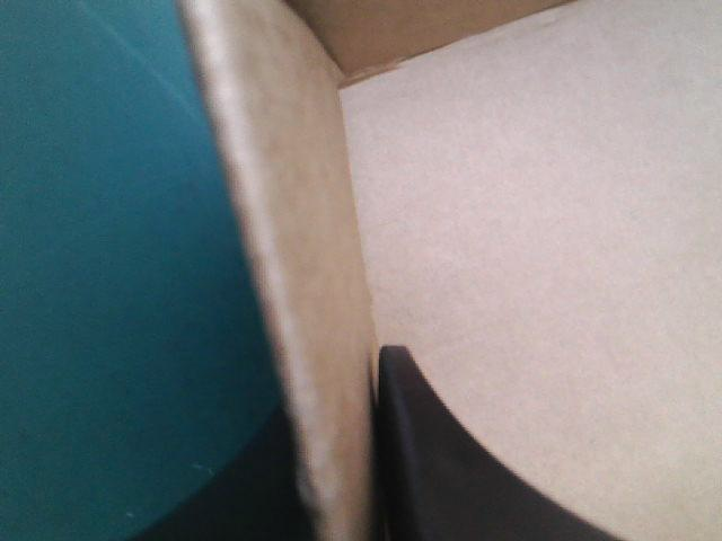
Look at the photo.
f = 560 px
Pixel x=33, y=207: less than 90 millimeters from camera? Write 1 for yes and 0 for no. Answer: 0
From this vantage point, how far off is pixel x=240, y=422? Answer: 181 millimeters
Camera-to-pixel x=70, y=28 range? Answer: 160 millimeters
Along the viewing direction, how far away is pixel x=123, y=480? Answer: 185 millimeters
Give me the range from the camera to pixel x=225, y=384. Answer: 179 millimeters
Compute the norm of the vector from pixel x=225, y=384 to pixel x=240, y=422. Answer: 14 millimeters
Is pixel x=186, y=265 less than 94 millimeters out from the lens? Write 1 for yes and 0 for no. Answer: 0
